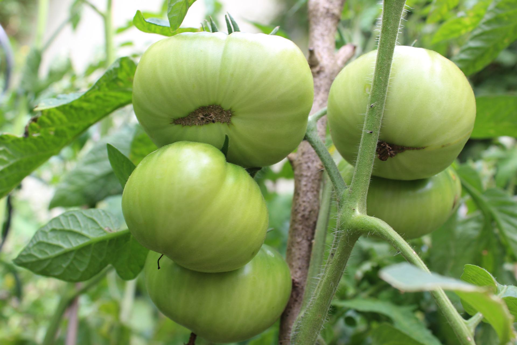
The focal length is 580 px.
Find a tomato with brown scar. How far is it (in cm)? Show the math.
Pixel: (406, 113)
Endpoints: (329, 110), (474, 115)
Size in pixels = √((474 − 329)² + (115 − 110)²) = 145 px
Real size ≈ 7.9 cm
Depth = focal length × real size ÷ size in pixels = 580 × 7.9 ÷ 145 = 31.6 cm
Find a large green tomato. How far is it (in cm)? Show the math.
Pixel: (226, 94)
Endpoints: (133, 83), (311, 105)
Size in pixels = √((311 − 133)² + (105 − 83)²) = 179 px
Real size ≈ 9.3 cm
Depth = focal length × real size ÷ size in pixels = 580 × 9.3 ÷ 179 = 30.1 cm
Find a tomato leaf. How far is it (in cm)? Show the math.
Pixel: (82, 248)
Endpoints: (22, 249), (144, 248)
Size in pixels = √((144 − 22)² + (249 − 248)²) = 122 px
Real size ≈ 7.8 cm
Depth = focal length × real size ÷ size in pixels = 580 × 7.8 ÷ 122 = 37.1 cm
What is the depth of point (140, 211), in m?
0.289
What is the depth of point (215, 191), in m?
0.286
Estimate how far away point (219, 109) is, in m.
0.305
